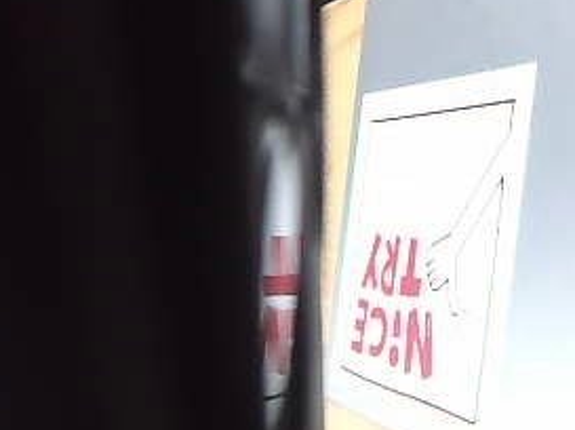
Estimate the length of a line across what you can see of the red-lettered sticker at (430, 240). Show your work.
True span ≈ 8.4 cm
Opposite edges: (412, 396), (450, 78)
Apparent span = √((450 − 412)² + (396 − 78)²) = 320 px
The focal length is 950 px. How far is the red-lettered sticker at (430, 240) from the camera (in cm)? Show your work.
Distance = focal length × true span / apparent span = 950 × 8.4 / 320 = 24.9 cm
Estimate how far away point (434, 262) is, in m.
0.248
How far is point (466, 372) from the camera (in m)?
0.230
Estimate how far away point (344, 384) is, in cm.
28.7
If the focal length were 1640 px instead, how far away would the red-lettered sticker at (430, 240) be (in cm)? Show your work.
Distance = focal length × true span / apparent span = 1640 × 8.4 / 320 = 43.0 cm
